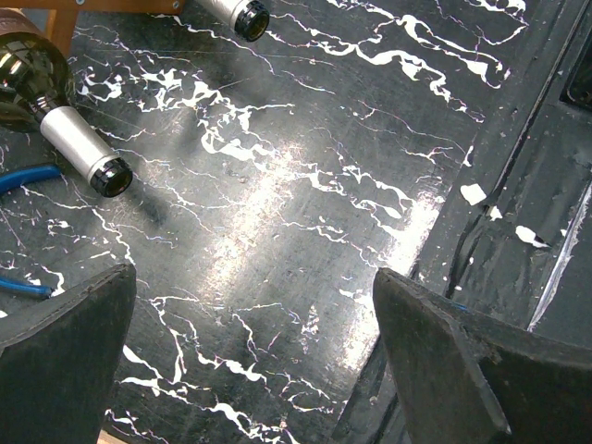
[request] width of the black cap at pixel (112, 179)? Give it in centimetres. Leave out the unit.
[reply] 2.6
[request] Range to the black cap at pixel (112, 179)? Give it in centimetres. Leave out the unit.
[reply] 27.0
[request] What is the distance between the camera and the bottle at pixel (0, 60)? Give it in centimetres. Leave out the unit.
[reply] 27.0
